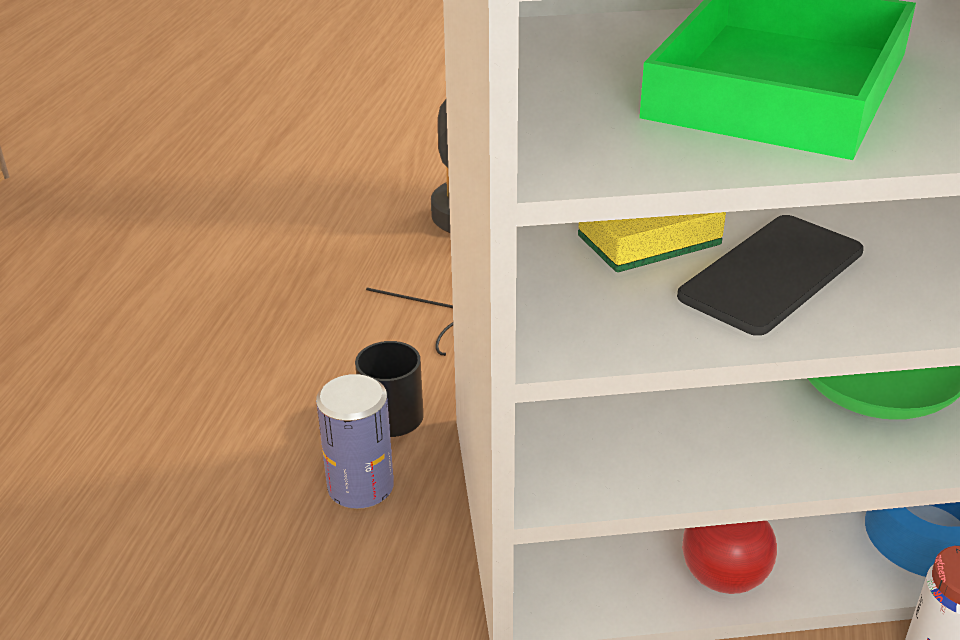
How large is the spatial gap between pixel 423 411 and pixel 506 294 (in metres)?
0.505

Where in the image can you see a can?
(355, 440)

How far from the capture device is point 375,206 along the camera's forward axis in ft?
5.109

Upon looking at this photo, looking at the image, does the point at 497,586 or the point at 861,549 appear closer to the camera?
the point at 497,586

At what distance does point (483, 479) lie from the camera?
2.884 ft

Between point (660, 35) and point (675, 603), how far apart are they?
48.2 cm

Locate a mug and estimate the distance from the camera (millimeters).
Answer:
(397, 389), 1125 millimeters

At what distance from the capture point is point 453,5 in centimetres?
81.6

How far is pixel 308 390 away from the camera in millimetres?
1225

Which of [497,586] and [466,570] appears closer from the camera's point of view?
[497,586]

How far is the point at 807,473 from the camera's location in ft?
2.894

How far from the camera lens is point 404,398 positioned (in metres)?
1.135

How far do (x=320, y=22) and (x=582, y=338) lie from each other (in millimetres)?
1524

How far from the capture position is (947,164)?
705 millimetres

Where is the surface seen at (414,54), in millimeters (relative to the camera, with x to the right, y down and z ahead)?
(-120, -485, 2008)

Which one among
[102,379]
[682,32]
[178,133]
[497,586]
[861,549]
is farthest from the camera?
[178,133]

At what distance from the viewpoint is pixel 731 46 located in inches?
33.90

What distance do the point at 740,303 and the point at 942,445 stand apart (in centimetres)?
24.0

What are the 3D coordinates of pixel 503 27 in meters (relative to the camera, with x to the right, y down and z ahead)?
(0.013, -0.161, 0.604)
